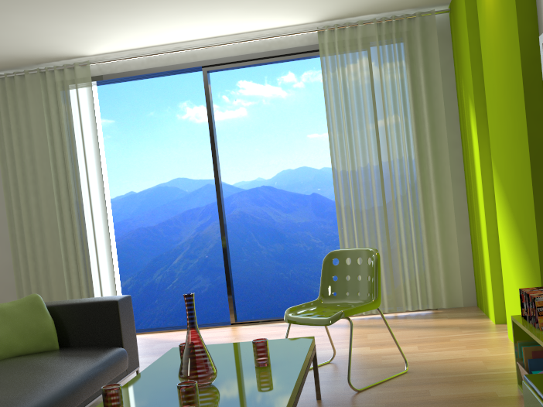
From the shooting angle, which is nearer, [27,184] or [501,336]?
[501,336]

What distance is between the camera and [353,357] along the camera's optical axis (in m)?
4.62

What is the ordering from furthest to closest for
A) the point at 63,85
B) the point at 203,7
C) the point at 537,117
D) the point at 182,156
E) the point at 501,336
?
the point at 182,156
the point at 63,85
the point at 203,7
the point at 501,336
the point at 537,117

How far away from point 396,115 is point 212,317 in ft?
24.4

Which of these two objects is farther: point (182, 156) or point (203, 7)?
point (182, 156)

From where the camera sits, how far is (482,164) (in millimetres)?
5189

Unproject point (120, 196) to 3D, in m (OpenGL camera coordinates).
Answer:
(-2.68, 0.11, -12.18)

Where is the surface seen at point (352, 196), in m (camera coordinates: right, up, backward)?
(0.71, 0.06, -6.08)

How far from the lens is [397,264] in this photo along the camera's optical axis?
6.03 meters

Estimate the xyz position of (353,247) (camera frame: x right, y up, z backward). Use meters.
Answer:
(0.73, -0.39, -6.10)

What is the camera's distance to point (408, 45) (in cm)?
600

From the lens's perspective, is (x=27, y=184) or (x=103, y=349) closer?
(x=103, y=349)

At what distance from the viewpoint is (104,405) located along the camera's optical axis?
2546 millimetres

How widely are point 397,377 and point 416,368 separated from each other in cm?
21

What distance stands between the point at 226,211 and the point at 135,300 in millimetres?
2286

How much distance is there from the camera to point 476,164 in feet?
17.7

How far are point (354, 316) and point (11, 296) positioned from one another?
335 centimetres

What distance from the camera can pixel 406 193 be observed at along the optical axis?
6048 mm

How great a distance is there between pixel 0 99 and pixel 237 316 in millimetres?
7045

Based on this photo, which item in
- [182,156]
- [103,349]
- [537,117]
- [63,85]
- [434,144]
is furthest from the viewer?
[182,156]

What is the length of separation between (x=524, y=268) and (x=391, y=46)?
2741 millimetres

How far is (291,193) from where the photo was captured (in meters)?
12.5

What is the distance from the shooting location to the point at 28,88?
6.48 metres
